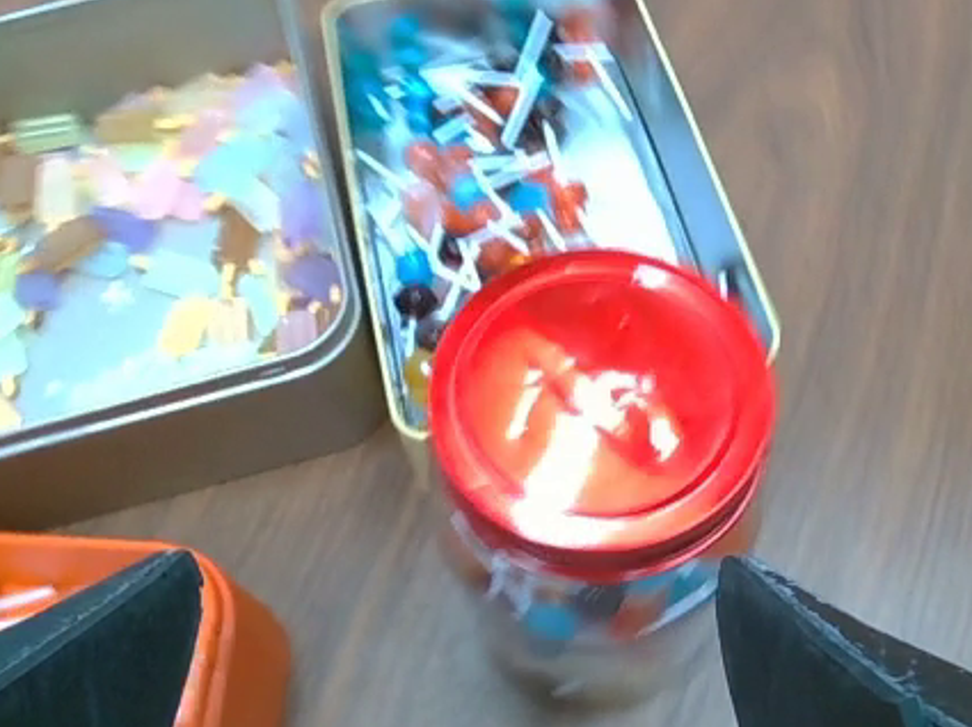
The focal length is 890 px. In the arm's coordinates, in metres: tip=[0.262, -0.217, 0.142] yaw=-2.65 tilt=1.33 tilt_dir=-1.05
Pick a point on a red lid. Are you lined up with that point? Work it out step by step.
Red lid: pixel (600, 387)
Where the gripper would land if lowered straight down: (524, 717)
Gap right in the picture ≈ 0.025 m
Gap up in the picture ≈ 0.034 m
Picture right, in the arm's axes = (cos(yaw), sin(yaw)) = (cos(-2.65), sin(-2.65)) = (-0.882, -0.472)
Picture up, in the arm's axes = (-sin(yaw), cos(yaw)) = (0.472, -0.882)
Move = gap right × picture right + gap up × picture up = 0.025 × (-0.882, -0.472) + 0.034 × (0.472, -0.882) = (-0.006, -0.042) m
Target = tip + move = (0.262, -0.217) + (-0.006, -0.042) = (0.256, -0.259) m
Distance to move = √((-0.006)² + (-0.042)²) = 0.042 m
Lined up (within 0.02 m)? 0.042 ≥ 0.02, so no
